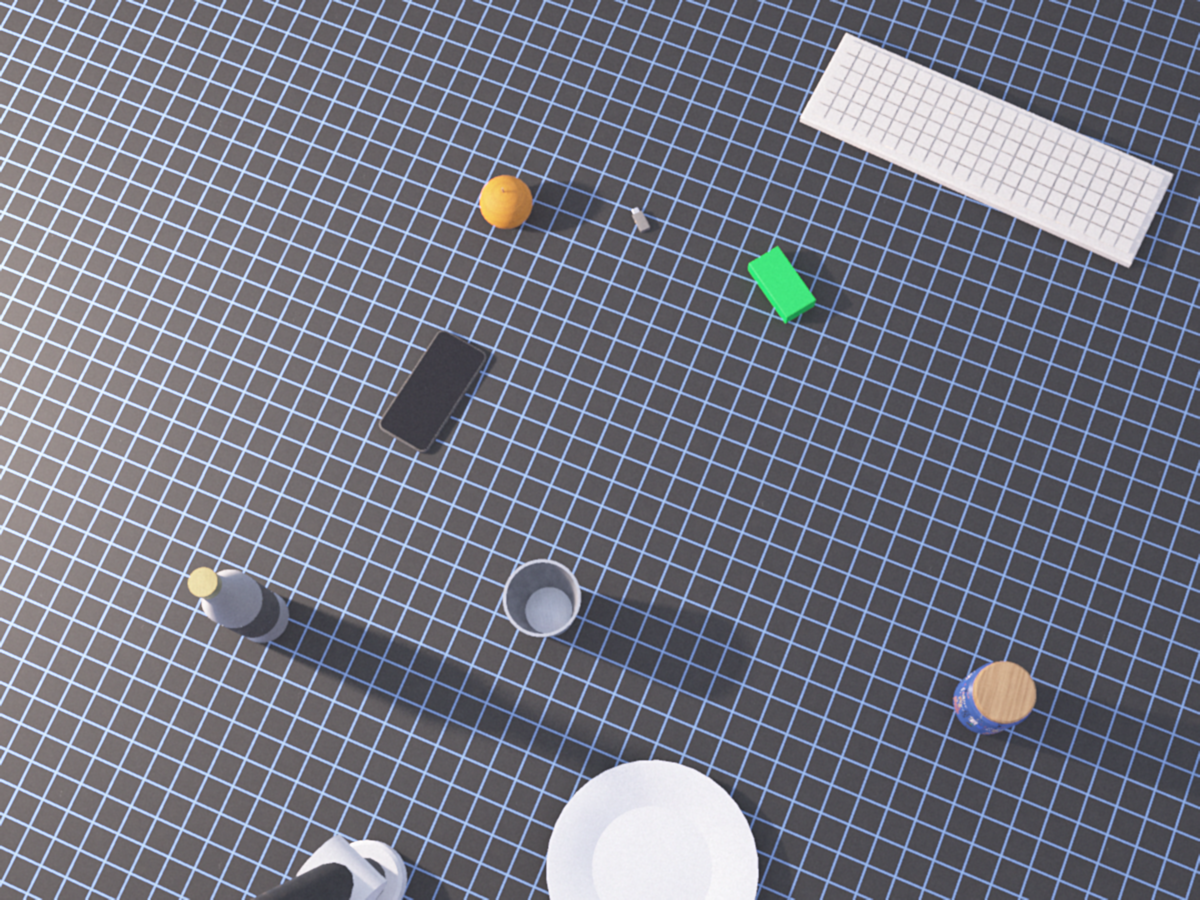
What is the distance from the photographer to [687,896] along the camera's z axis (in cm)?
167.2

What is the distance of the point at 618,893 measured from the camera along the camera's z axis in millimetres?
1677

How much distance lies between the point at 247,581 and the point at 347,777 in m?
0.26

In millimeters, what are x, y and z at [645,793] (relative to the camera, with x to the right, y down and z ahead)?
(50, 380, 1698)

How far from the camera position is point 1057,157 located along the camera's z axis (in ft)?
6.09

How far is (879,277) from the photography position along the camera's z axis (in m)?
1.85

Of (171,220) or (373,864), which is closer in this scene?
(373,864)

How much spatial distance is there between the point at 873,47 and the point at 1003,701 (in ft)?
2.73

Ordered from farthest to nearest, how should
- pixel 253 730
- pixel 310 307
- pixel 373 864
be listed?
pixel 310 307
pixel 253 730
pixel 373 864

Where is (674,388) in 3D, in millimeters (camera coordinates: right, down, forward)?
(89, -73, 1827)

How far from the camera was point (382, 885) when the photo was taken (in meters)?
1.55

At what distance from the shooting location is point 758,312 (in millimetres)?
1846

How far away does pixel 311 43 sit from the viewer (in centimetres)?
197.4

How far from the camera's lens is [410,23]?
1.97m

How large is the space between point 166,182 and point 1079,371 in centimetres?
114.6

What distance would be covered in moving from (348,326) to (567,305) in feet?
0.88

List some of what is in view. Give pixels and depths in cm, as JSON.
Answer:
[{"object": "box", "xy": [781, 284], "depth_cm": 183.1}, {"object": "jar", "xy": [995, 697], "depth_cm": 159.4}]

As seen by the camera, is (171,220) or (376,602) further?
(171,220)
